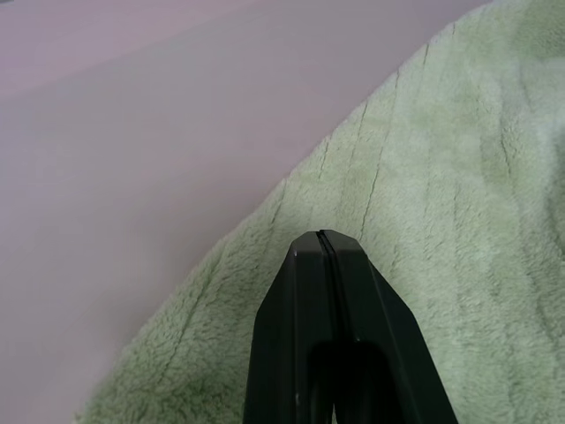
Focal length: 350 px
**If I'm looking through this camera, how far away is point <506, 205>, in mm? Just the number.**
111

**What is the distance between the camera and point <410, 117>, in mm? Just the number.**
132

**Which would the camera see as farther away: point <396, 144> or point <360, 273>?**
point <396, 144>

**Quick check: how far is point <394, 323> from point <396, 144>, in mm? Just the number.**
78

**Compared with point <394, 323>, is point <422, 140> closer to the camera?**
Nope

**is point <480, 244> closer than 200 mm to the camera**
Yep

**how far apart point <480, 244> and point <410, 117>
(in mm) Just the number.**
55

